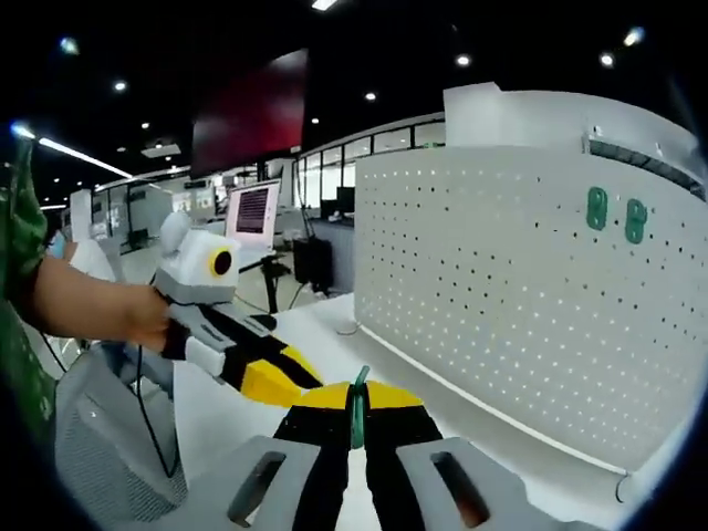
The spot at (x=495, y=398) appears at a camera distance of 27.6 centimeters.
The spot at (x=529, y=262) sits 22.1 centimeters from the camera.
Of the two, the spot at (x=297, y=120) and the spot at (x=170, y=162), the farther is the spot at (x=170, y=162).
The estimated depth of the spot at (x=337, y=164) from the camera is 521.8 centimeters.
The range from the camera to the spot at (x=350, y=318) is 58.5 centimeters.
